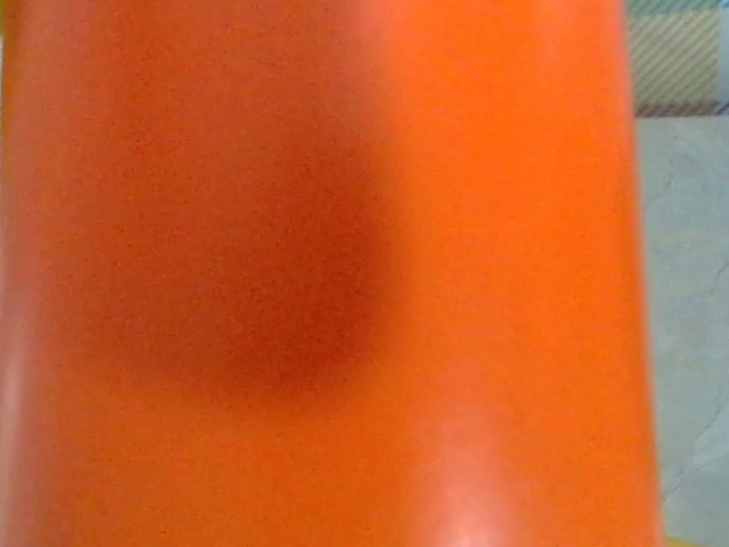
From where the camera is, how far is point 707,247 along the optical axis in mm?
466

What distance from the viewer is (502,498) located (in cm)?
4.7

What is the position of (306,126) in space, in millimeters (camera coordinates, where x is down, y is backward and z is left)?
(-10, -46, 4)

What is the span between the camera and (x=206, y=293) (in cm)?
4.6

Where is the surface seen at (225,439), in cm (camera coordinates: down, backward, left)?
(1.1, -4.5, 1.0)

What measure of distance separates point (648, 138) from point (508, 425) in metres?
0.63

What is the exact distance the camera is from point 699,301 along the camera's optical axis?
42.4 centimetres

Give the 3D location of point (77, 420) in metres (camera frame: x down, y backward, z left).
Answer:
(0.011, -0.047, 0.021)

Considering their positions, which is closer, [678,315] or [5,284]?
[5,284]

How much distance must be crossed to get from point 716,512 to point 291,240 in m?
0.33

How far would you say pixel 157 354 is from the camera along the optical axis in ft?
0.15

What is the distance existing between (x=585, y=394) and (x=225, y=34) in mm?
37

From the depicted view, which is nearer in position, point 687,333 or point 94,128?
point 94,128

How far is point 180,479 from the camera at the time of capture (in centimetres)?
4.5

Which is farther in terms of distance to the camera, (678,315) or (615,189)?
(678,315)

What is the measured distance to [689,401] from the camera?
0.36 meters

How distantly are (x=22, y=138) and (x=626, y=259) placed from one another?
0.05 metres

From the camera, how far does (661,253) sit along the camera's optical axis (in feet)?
1.55

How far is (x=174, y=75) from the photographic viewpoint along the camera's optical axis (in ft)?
0.15

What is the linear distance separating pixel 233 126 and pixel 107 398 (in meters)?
0.02
